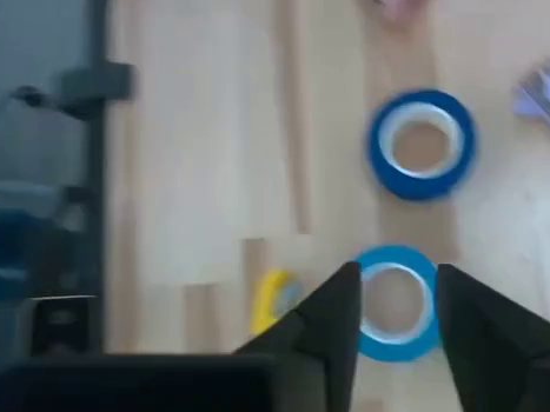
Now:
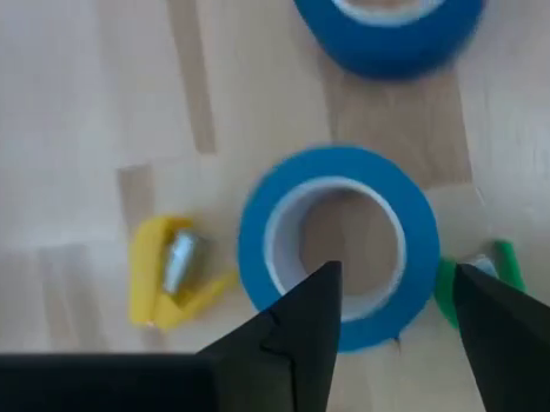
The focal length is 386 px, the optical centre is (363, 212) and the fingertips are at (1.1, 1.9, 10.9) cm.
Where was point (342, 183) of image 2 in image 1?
[393, 265]
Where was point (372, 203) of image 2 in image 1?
[409, 275]
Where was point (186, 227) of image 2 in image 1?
[288, 280]
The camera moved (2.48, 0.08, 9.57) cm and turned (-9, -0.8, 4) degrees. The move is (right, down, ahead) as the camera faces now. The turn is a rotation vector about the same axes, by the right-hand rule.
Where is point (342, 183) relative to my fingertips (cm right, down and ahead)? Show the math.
In image 1: (393, 265)
Lens distortion: small
Without the rotation = (393, 265) rotated by (9, 0.8, -4) degrees = (400, 202)
Disparity in x = 400 - 342 = 58 px
Pixels from centre = 400 - 363 = 37 px
Depth = (focal length * move right - pixels from centre * move ahead) / disparity = (386 * 2.48 - 37 * 9.57) / 58 = (957.28 - 354.09) / 58 = 603.19 / 58 = 10.4 cm
Right of the camera = (x - centre x) * depth / focal length = (342 - 363) * 10.4 / 386 = -0.6 cm
Down from the camera = (y - centre y) * depth / focal length = (183 - 212) * 10.4 / 386 = -0.8 cm
From the fingertips = (right, down, depth) - fingertips = (-0.6, -0.8, 10.4) - (1.1, 1.9, 10.9) = (-1.7, -2.7, -0.5) cm
If I closed now, would that point be between the fingertips? no
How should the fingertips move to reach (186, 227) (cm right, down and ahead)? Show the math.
In image 1: (288, 280)
Lens distortion: small
Without the rotation = (288, 280) rotated by (9, 0.8, -4) degrees = (297, 223)
Disparity in x = 297 - 186 = 111 px
Pixels from centre = 297 - 363 = -66 px
Depth = (focal length * move right - pixels from centre * move ahead) / disparity = (386 * 2.48 - (-66) * 9.57) / 111 = (957.28 - (-631.62)) / 111 = 1588.9 / 111 = 14.3 cm
Right of the camera = (x - centre x) * depth / focal length = (186 - 363) * 14.3 / 386 = -6.6 cm
Down from the camera = (y - centre y) * depth / focal length = (227 - 212) * 14.3 / 386 = 0.6 cm
From the fingertips = (right, down, depth) - fingertips = (-6.6, 0.6, 14.3) - (1.1, 1.9, 10.9) = (-7.7, -1.3, 3.4) cm
If I closed now, would that point be between the fingertips? no
